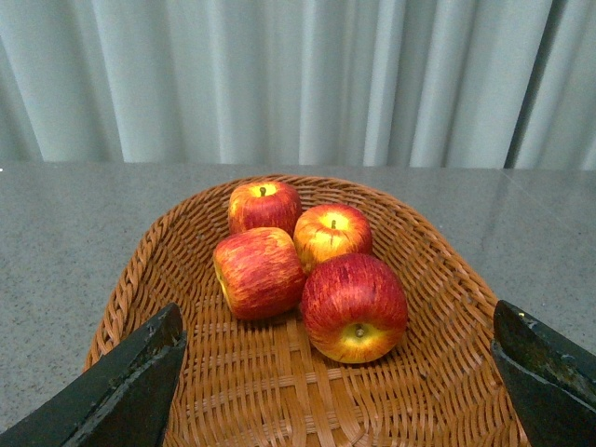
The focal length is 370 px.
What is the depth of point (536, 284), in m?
0.35
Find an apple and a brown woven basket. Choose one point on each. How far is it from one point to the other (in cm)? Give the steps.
Apple: pixel (355, 306), depth: about 22.0 cm
Brown woven basket: pixel (255, 386), depth: about 24.0 cm
Gap across the image: about 8.3 cm
Depth gap = 24.0 - 22.0 = 2.0 cm
Distance = sqrt(gap across the image^2 + depth gap^2) = sqrt(8.3^2 + 2.0^2) = 8.5 cm
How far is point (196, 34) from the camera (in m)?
0.55
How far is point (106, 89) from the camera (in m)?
0.60
